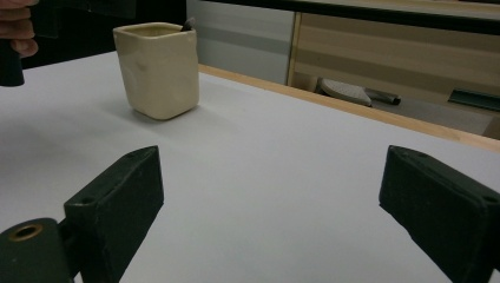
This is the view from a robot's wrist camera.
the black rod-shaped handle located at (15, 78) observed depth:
9.9 in
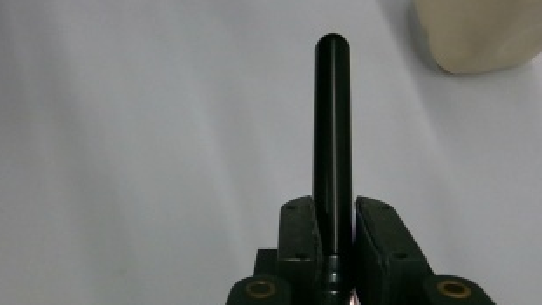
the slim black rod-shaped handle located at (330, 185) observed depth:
3.6 in
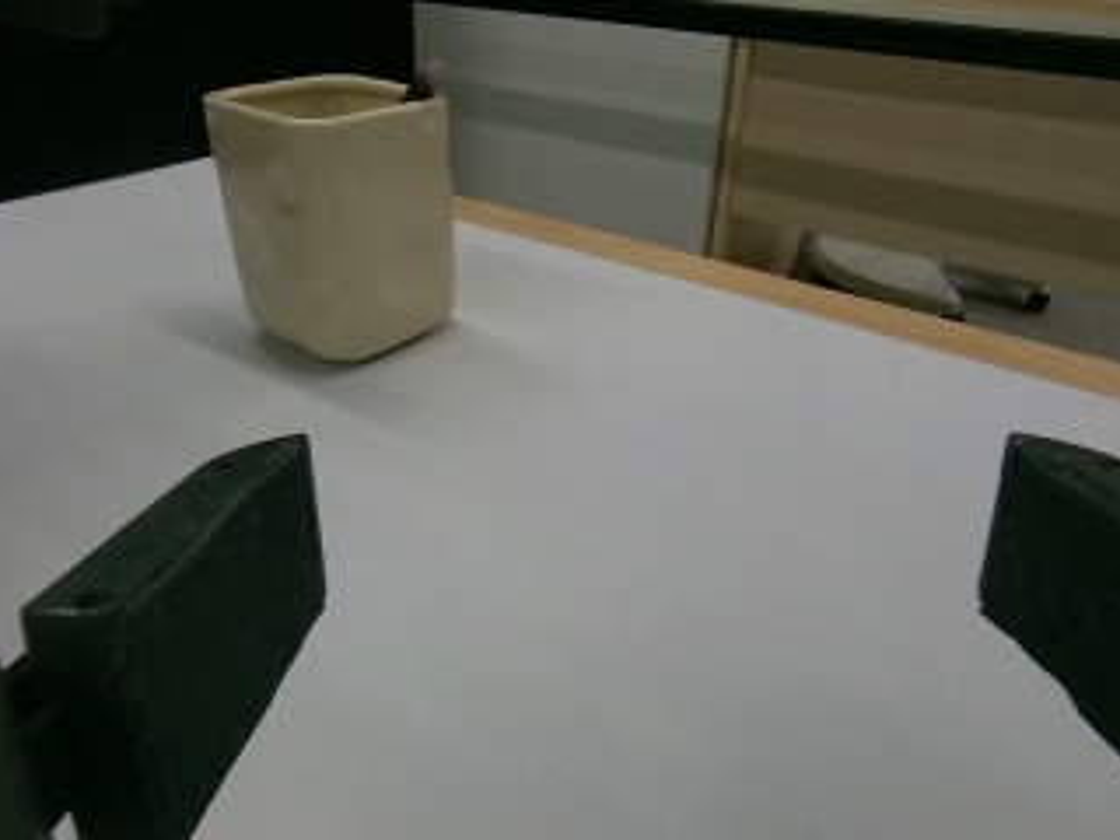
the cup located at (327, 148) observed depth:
11.3 in
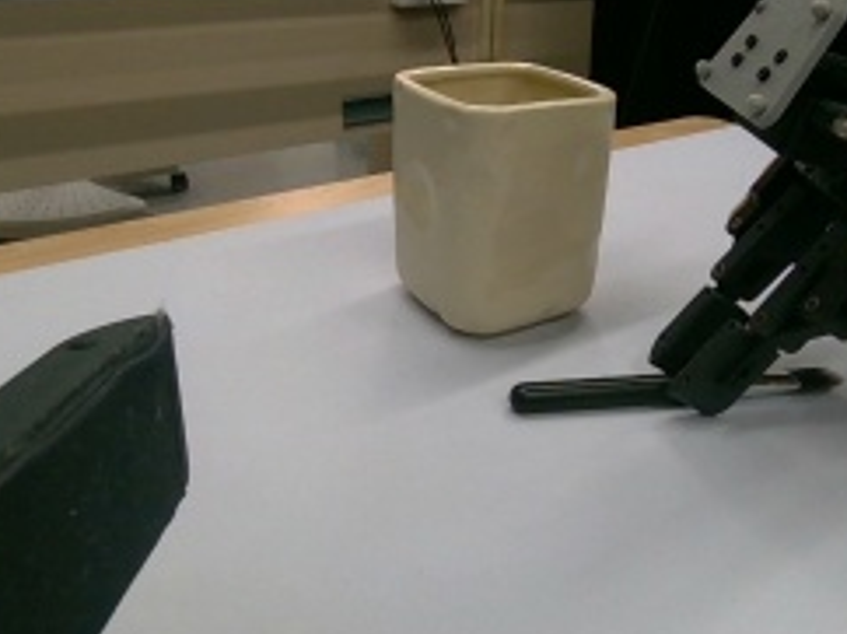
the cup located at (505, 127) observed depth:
11.9 in
